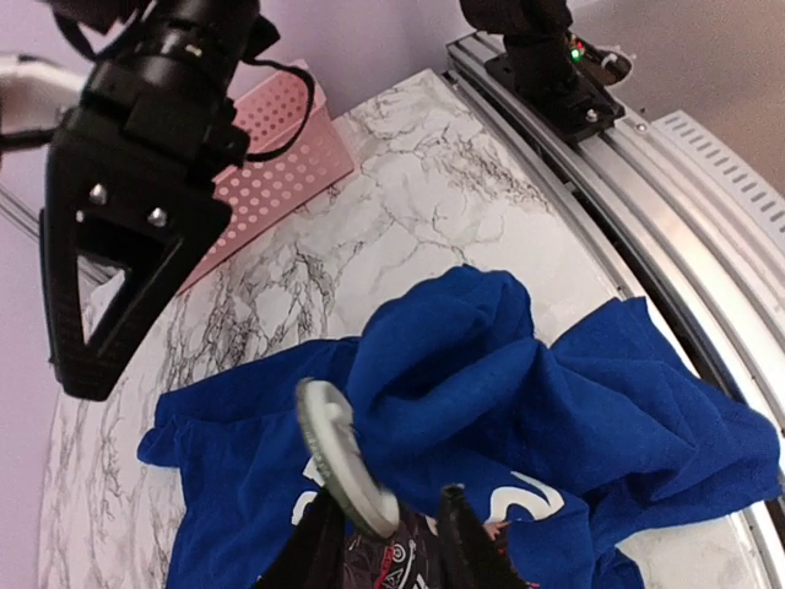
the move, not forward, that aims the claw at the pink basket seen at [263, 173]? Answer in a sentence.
The end effector points straight at the pink basket seen at [263, 173] after shifting 12.5 cm to the left and 2.6 cm up.

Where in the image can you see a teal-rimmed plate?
I can't see the teal-rimmed plate here.

